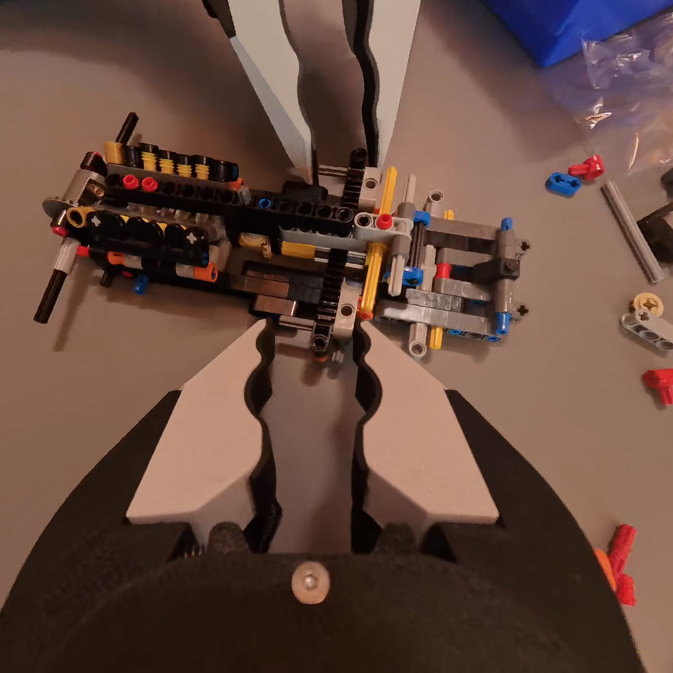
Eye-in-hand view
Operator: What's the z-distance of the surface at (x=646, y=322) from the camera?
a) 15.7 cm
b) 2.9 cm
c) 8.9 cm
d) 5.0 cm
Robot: a
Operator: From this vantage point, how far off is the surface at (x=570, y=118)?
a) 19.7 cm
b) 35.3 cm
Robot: a
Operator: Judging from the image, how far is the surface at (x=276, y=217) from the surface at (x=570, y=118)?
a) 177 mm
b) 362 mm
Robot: a
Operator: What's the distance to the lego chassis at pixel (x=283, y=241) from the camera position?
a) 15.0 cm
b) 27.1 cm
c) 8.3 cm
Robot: a
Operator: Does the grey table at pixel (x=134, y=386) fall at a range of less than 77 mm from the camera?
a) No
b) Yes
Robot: a
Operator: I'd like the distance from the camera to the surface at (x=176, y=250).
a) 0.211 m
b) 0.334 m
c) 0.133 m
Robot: c
